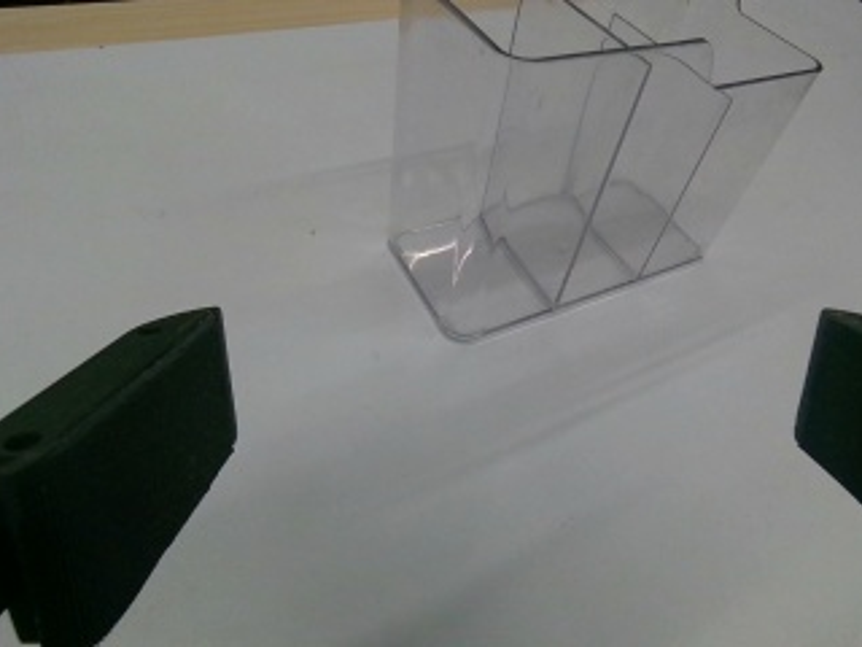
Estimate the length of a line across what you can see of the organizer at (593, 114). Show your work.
Physical size ≈ 13.0 cm
Opposite edges: (394, 169), (755, 169)
Size in the image = 755 - 394 = 361 px
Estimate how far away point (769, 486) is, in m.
0.185
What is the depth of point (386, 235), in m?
0.231
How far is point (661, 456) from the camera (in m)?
0.186
